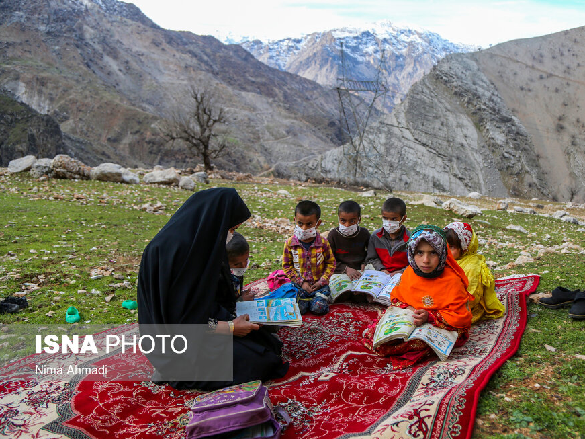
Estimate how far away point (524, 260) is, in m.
7.004
